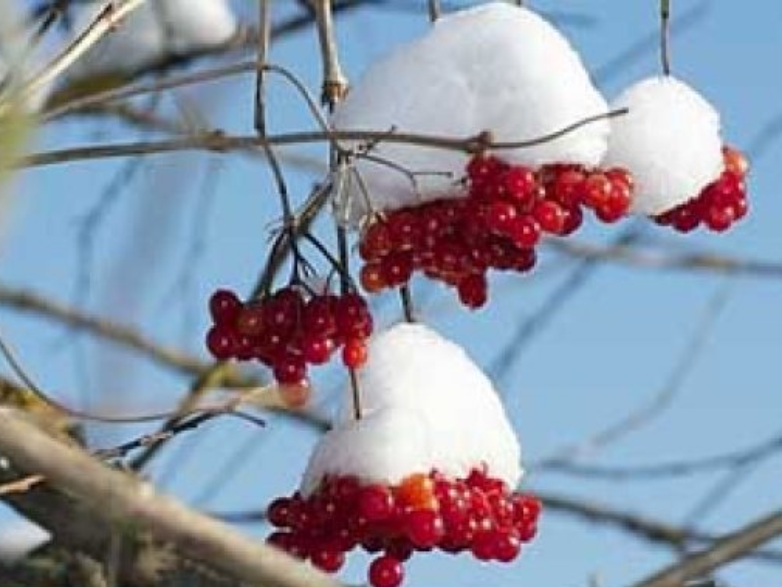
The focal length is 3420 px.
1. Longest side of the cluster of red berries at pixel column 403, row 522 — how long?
Best guess, 73 millimeters.
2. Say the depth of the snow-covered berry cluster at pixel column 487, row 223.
Looks like 914 millimeters.
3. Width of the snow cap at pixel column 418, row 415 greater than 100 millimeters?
nope
